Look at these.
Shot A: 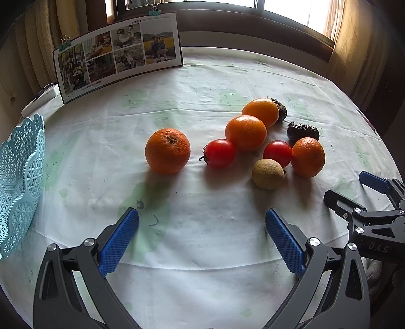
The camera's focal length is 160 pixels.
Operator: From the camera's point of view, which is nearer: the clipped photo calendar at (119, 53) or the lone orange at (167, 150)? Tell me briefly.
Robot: The lone orange, by the look of it.
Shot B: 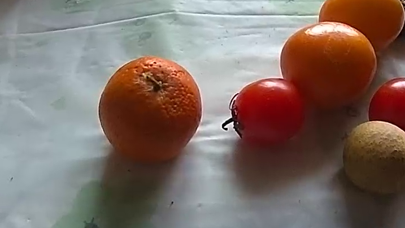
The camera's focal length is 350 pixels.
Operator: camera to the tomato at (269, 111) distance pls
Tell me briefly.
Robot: Close to 4.9 in.
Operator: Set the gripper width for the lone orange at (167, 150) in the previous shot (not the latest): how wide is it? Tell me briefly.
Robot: My estimate is 1.4 in.
